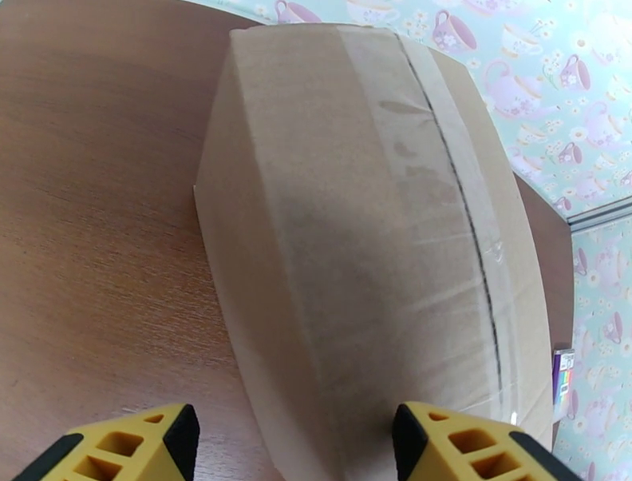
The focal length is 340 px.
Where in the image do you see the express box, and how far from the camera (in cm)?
[362, 221], 10.6 cm

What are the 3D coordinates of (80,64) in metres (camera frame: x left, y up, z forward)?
(0.214, 0.167, 0.216)

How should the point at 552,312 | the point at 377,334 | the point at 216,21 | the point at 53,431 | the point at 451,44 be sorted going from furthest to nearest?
the point at 552,312 > the point at 451,44 > the point at 216,21 > the point at 53,431 > the point at 377,334

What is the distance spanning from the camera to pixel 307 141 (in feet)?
0.349

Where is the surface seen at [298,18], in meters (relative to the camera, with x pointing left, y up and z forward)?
(0.017, 0.271, 0.343)

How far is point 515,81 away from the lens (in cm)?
35.2

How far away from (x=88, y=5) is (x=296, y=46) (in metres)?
0.324

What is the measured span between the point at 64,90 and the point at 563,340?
0.812 m

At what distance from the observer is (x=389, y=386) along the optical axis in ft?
0.315

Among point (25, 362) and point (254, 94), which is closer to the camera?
point (254, 94)

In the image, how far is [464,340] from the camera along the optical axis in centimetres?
11.1

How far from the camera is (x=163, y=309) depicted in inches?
8.50

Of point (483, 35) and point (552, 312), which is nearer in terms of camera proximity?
point (483, 35)

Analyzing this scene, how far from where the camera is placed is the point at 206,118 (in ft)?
0.857

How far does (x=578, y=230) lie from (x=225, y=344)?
2.624 ft

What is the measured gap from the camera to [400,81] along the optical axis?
13.1 centimetres

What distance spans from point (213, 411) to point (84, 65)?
0.319m

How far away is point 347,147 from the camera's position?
110 millimetres
